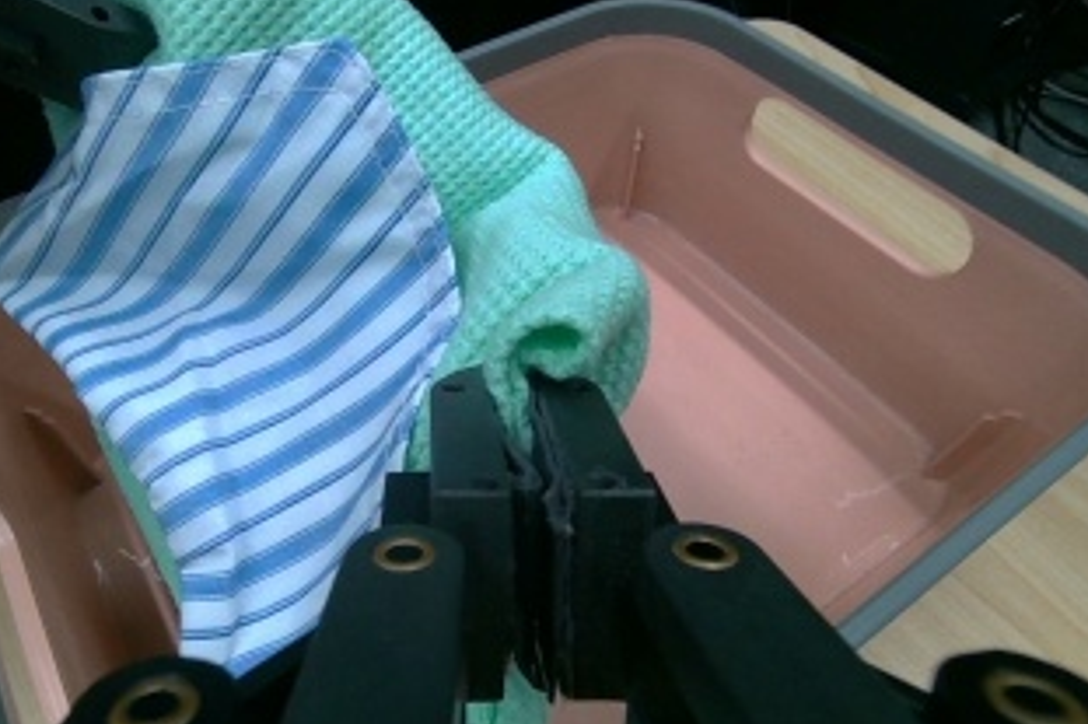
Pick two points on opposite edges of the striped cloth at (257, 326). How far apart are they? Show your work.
Physical size ≈ 6.5 cm
Edges: (94, 415), (442, 226)
Size in the image = √((442 - 94)² + (415 - 226)²) = 396 px
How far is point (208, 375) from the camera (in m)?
0.130
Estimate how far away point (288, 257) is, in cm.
13.6
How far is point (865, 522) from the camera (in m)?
0.234
